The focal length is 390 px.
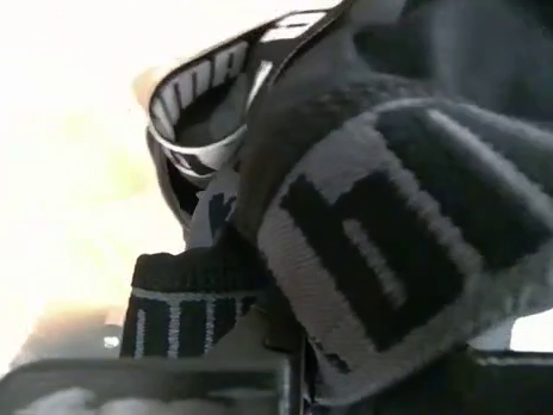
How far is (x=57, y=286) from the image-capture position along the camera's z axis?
0.25 metres

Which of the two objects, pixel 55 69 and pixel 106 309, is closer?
pixel 55 69

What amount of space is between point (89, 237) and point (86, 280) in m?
0.03

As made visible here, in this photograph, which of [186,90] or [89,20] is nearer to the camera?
[186,90]

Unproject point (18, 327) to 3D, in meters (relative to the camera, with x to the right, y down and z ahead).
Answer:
(-0.173, 0.080, 0.259)

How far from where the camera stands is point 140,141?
21.2 centimetres

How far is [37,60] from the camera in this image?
0.607 feet

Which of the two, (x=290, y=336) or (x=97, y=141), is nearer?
(x=290, y=336)

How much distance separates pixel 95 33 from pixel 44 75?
3.3cm

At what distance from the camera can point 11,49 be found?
18.1 cm

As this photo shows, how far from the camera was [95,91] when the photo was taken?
19.6 centimetres

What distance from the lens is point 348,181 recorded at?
70 millimetres

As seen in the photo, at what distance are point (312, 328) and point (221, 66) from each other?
111 millimetres

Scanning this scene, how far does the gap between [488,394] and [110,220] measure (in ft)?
0.76

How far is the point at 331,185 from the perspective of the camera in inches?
2.83

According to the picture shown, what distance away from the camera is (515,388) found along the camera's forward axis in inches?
1.37

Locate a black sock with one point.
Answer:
(418, 217)

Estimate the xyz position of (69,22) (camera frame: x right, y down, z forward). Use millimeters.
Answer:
(-97, -87, 180)
